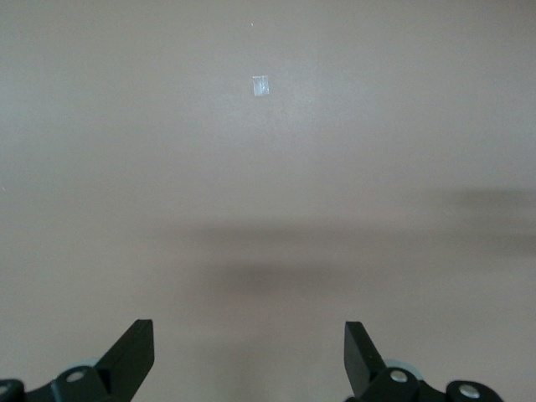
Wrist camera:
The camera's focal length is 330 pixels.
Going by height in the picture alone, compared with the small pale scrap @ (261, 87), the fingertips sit lower.
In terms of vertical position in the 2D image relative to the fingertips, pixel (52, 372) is further down.
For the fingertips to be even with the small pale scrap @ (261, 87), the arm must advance 382mm.
